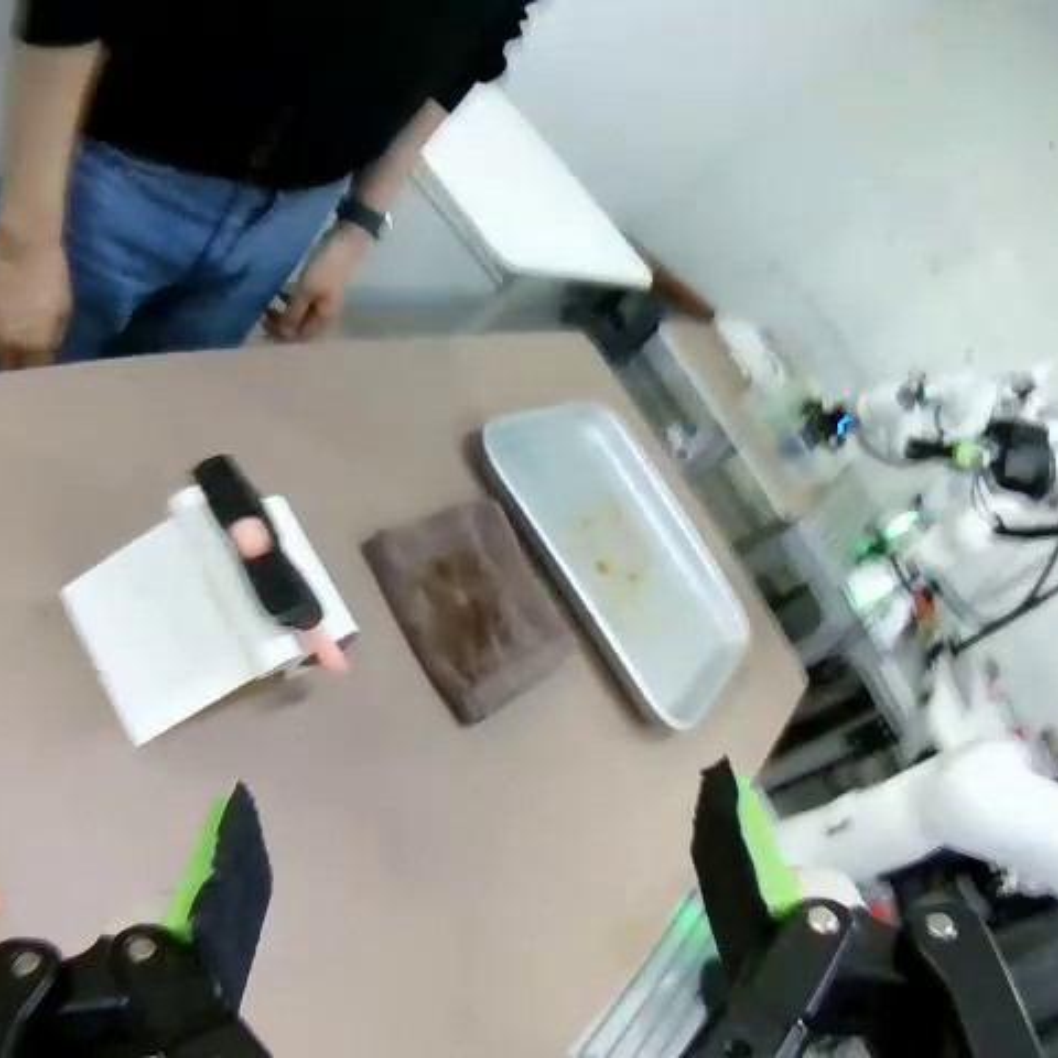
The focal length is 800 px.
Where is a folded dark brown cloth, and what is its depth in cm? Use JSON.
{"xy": [466, 607], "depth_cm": 63.8}
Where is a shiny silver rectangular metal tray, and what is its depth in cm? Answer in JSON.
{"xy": [662, 635], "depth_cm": 82.3}
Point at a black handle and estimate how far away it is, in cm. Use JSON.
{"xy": [265, 578], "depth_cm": 35.3}
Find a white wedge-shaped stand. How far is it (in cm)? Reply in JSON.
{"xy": [162, 644], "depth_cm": 42.5}
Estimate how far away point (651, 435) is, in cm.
107.3
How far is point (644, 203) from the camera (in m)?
3.470
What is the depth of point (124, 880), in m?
0.378
